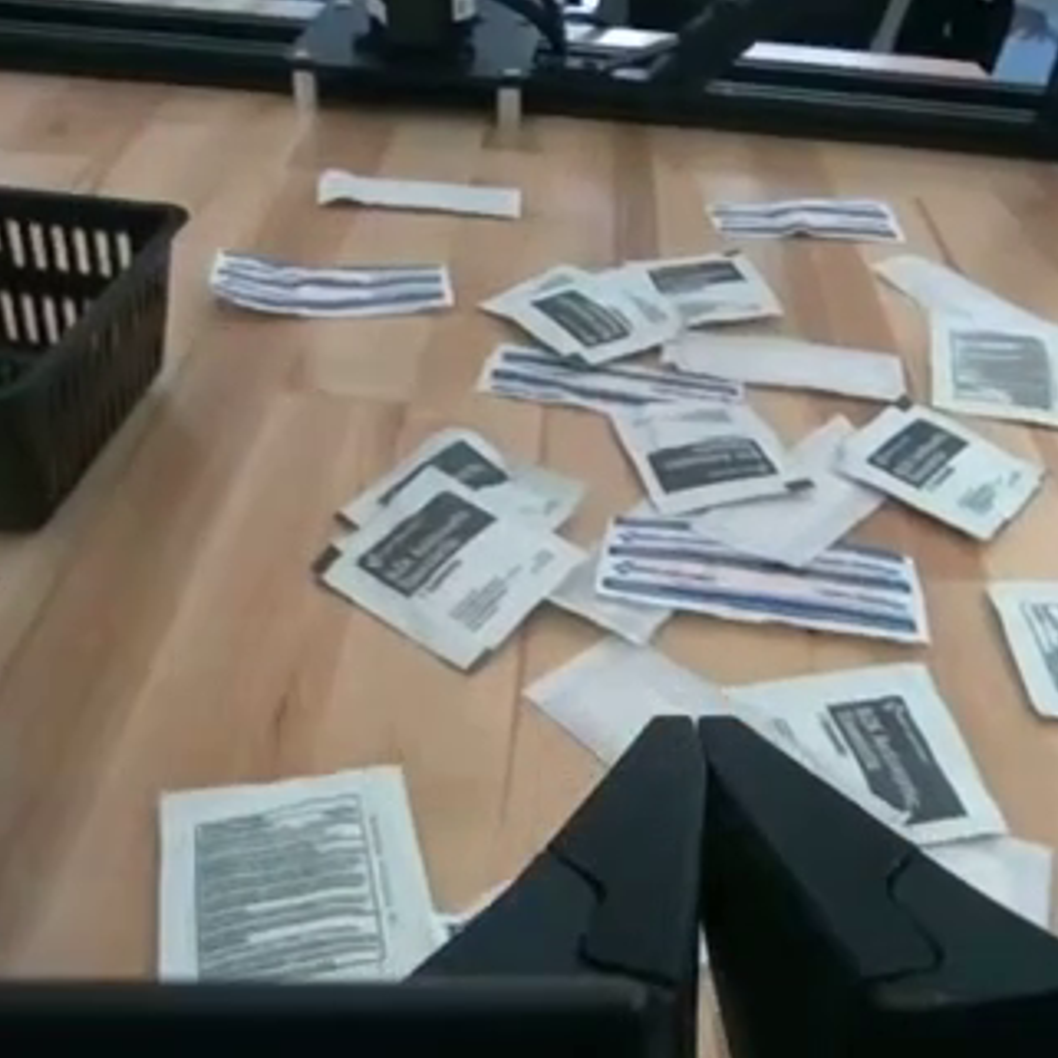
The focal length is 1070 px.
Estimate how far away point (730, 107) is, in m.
0.572
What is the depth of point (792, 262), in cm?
45.4
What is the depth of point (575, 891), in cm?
6.9
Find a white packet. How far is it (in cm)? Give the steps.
Position in the image: (291, 878)
Edges: (163, 871), (423, 871)
Apparent size = 423 − 163 = 260 px
Physical size ≈ 5.2 cm
Distance from the camera = focal length × physical size ÷ apparent size = 1070 × 5.2 ÷ 260 = 21.4 cm
